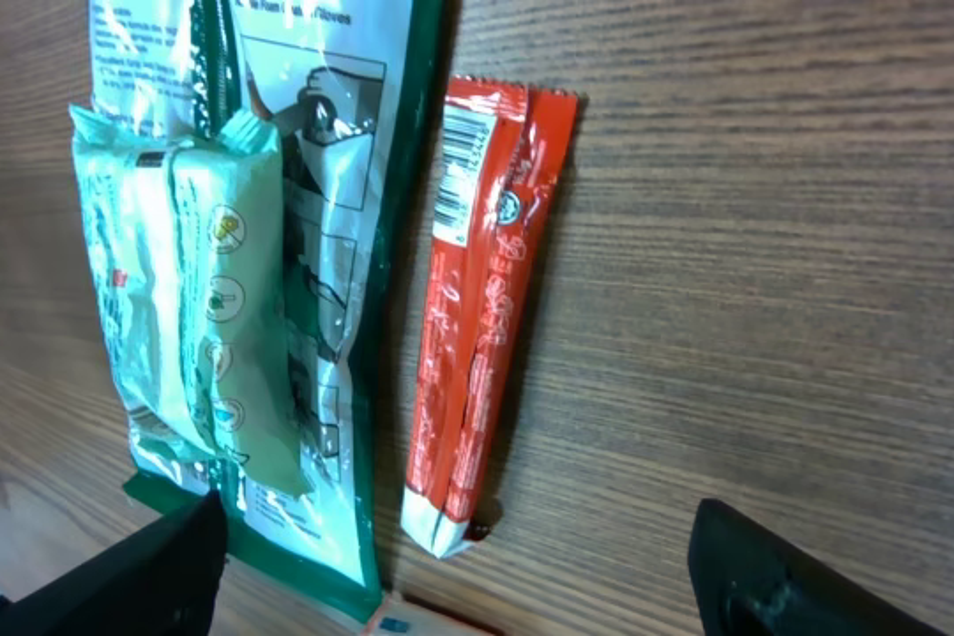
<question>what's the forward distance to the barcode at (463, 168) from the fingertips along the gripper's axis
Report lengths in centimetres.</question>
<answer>7.2 cm.</answer>
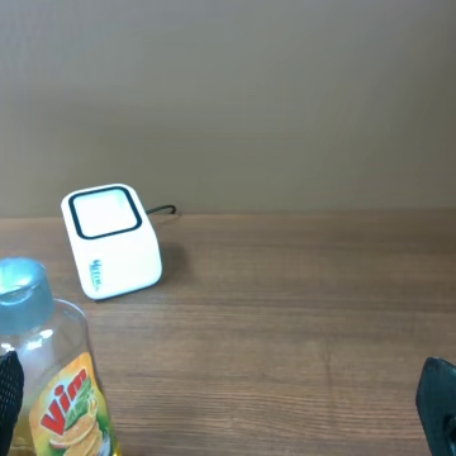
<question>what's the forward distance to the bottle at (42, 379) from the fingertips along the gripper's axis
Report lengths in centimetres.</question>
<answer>7.6 cm.</answer>
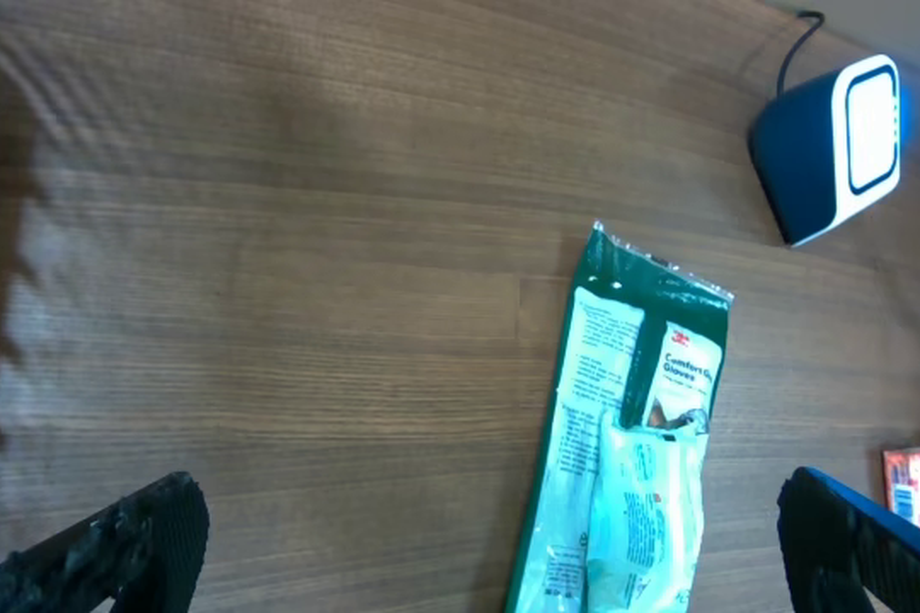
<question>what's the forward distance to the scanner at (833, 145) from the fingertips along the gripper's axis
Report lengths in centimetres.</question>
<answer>33.3 cm.</answer>
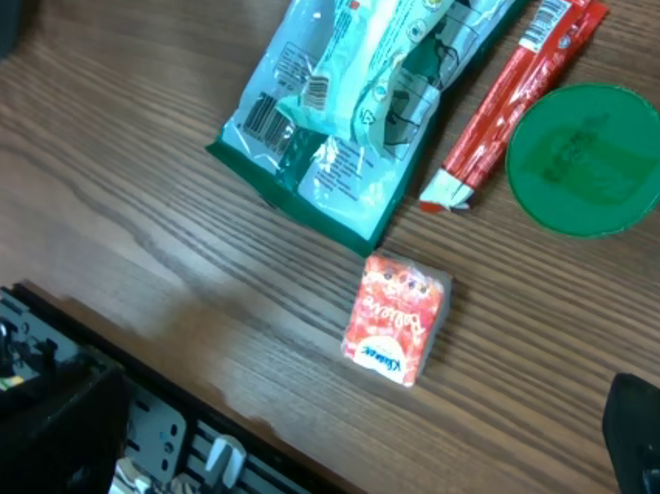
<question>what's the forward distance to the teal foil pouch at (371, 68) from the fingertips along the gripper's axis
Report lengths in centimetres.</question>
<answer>21.6 cm.</answer>
